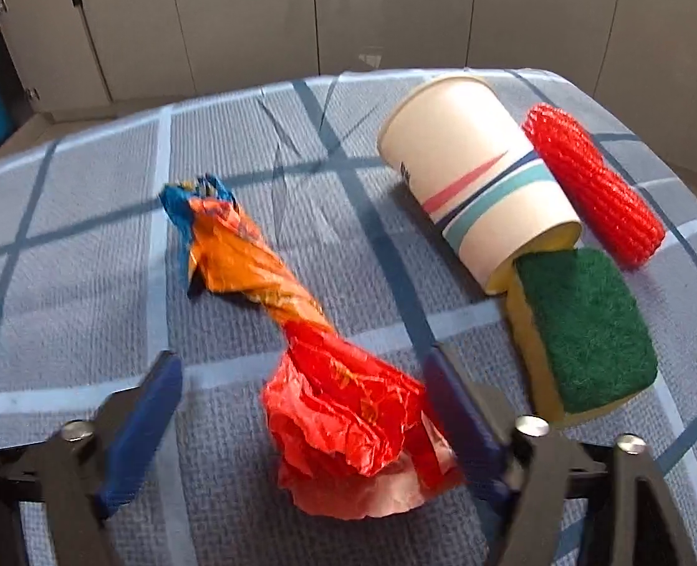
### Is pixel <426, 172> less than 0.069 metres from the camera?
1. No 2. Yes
1

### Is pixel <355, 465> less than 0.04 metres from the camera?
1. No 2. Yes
1

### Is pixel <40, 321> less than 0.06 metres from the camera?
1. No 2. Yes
1

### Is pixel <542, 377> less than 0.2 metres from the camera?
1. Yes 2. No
1

